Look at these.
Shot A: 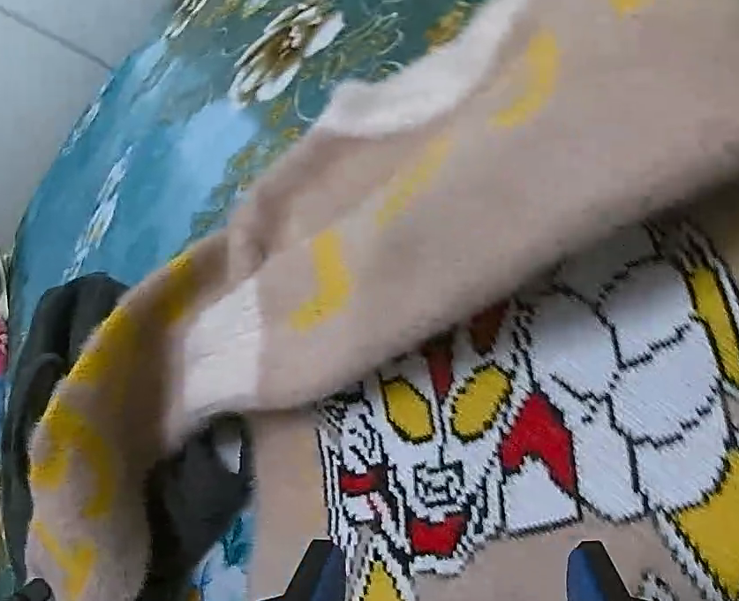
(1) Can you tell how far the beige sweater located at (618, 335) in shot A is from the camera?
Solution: about 17.6 centimetres
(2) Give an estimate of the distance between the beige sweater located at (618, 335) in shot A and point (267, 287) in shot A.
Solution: about 19.2 centimetres
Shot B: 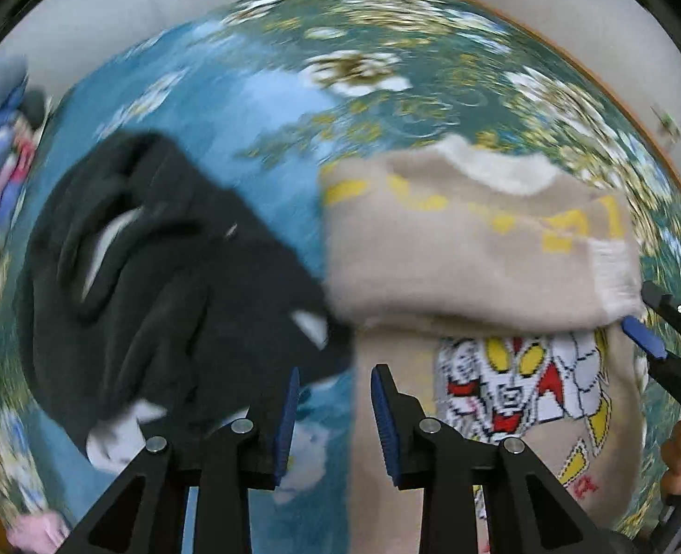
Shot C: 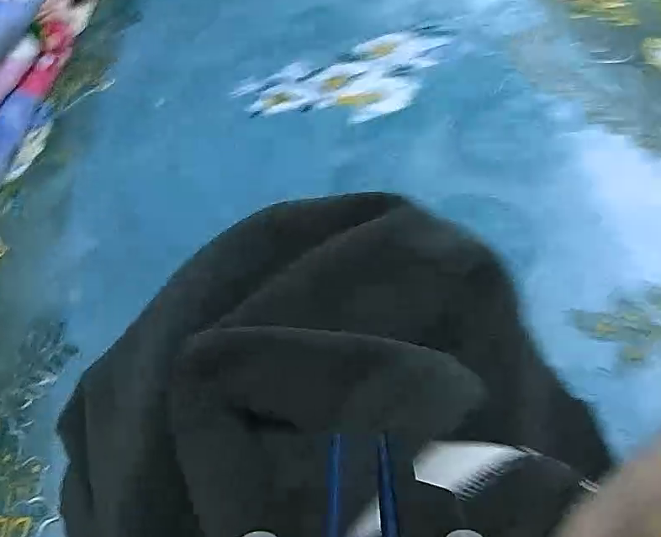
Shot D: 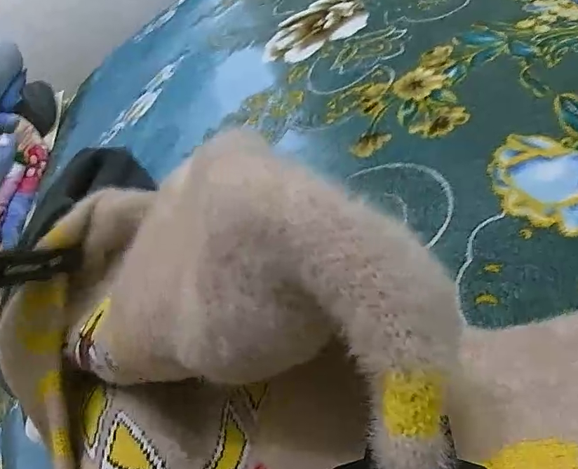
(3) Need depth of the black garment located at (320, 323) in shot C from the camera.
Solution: about 23.7 centimetres
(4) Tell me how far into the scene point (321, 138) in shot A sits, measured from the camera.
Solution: about 31.9 centimetres
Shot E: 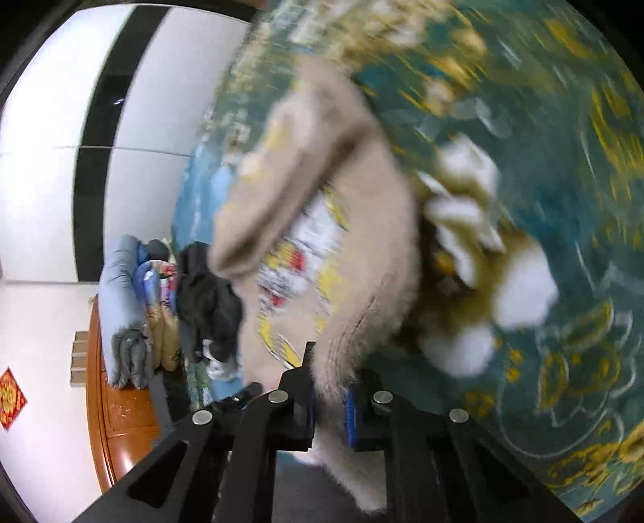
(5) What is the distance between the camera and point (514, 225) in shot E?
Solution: about 10.9 centimetres
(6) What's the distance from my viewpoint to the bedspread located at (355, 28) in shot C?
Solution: about 53.9 centimetres
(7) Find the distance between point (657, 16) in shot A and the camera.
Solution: about 15.6 centimetres
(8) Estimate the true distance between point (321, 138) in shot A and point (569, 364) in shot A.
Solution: about 20.8 centimetres
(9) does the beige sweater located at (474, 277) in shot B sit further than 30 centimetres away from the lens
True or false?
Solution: false
